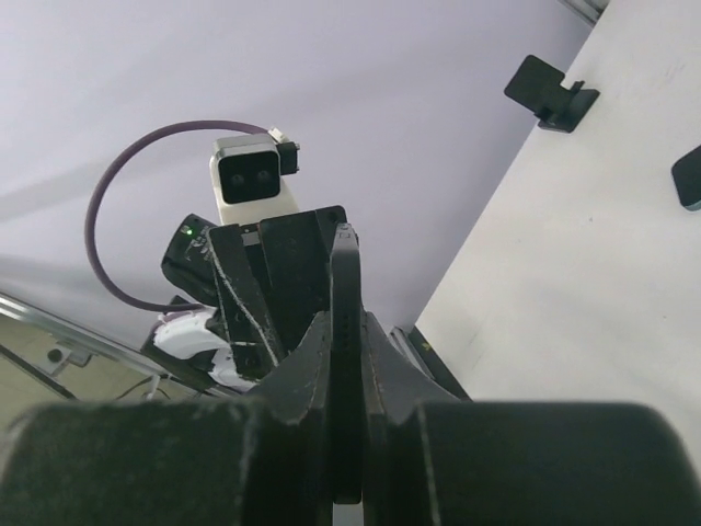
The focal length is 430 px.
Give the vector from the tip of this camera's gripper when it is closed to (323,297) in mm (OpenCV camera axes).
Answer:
(-18, 2, 143)

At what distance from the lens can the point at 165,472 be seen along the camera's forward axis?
0.031 metres

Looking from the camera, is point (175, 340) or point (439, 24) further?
point (439, 24)

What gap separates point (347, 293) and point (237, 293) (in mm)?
158

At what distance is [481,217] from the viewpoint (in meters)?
0.800

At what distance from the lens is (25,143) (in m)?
0.741

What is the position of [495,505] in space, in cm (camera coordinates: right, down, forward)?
(1.0, 1.6, 2.9)

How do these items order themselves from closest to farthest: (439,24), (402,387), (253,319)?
(402,387) < (253,319) < (439,24)

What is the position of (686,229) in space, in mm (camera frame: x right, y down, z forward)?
(309, -36, 390)

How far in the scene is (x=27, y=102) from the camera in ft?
2.385

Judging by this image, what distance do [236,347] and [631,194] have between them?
45.6cm

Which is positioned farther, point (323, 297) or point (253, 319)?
point (323, 297)

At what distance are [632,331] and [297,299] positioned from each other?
313 millimetres

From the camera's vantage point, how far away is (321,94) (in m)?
0.790

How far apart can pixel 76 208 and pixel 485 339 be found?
747 millimetres

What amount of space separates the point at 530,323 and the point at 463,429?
539 millimetres

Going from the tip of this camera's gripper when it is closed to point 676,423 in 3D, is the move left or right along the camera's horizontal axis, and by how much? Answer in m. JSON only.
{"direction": "right", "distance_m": 0.245}

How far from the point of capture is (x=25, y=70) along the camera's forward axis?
0.716 metres

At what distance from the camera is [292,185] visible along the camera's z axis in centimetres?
82.2

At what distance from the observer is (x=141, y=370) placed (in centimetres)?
84.0

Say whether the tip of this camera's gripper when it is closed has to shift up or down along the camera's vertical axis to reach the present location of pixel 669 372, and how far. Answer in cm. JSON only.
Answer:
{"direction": "down", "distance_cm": 6.6}

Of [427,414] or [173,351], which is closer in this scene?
[427,414]

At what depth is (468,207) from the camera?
2.871ft

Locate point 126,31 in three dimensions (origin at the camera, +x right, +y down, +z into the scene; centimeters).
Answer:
(-38.5, -40.5, 72.2)

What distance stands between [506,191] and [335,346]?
73.0 cm

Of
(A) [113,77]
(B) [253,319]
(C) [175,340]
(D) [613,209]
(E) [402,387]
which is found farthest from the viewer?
(A) [113,77]

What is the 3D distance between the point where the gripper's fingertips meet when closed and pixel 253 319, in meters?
0.111
